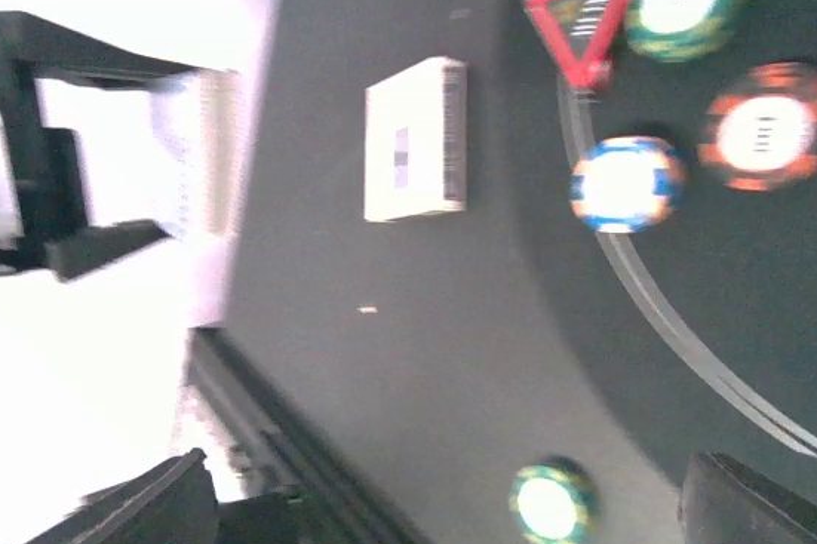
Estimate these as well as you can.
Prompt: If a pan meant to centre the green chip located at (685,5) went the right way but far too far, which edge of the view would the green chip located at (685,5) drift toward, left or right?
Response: left

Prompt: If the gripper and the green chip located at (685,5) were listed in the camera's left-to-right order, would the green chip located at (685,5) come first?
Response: no

